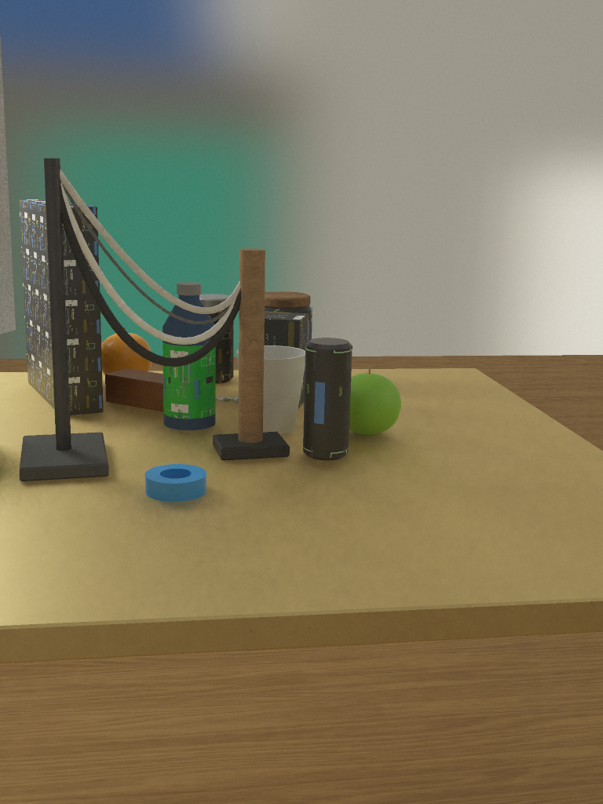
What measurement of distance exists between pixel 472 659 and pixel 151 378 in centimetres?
134.9

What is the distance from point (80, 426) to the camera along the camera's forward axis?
1.18 metres

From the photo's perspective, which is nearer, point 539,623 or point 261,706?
point 539,623

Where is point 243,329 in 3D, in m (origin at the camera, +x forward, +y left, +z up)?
(1.044, 0.065, 0.081)

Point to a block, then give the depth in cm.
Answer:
(135, 389), 127.3 cm

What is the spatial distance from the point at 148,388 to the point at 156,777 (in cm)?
93.0

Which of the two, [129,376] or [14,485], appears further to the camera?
[129,376]

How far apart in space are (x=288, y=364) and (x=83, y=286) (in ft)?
0.95

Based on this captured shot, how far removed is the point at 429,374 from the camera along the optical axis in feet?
5.01

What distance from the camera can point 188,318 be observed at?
45.17 inches

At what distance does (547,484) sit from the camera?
1003 millimetres

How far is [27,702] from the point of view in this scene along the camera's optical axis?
2.05 meters

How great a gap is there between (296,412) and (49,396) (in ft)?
1.16

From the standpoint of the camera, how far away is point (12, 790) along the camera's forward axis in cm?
176.4

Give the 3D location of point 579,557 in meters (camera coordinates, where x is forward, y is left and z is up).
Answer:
(0.812, -0.242, -0.136)

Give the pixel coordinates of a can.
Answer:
(327, 398)

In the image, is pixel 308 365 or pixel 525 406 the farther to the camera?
pixel 525 406

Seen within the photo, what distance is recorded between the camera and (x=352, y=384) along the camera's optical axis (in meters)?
1.15

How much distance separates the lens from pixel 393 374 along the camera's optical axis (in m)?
1.52
